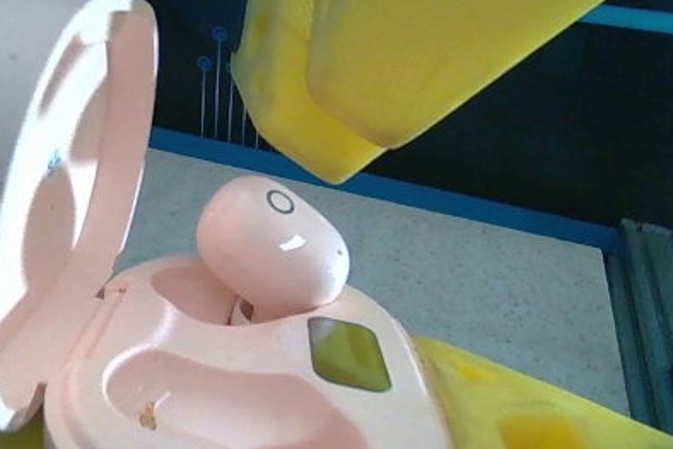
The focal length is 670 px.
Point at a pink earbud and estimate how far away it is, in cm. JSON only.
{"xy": [267, 241], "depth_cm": 8.5}
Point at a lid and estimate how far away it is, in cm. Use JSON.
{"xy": [43, 244], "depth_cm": 7.8}
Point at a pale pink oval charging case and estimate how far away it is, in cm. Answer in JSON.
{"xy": [202, 429], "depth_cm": 6.3}
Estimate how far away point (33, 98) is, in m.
0.05
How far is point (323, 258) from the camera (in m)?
0.09
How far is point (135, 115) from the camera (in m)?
0.10
